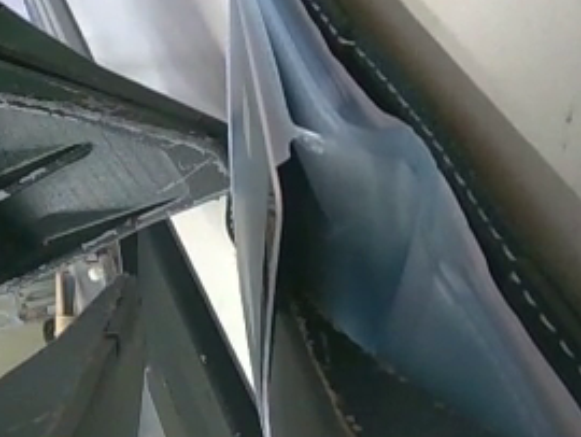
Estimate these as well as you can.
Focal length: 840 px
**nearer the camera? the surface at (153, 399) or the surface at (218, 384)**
the surface at (218, 384)

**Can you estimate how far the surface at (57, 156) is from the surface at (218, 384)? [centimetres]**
12.9 centimeters

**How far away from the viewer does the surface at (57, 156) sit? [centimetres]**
19.7 centimeters

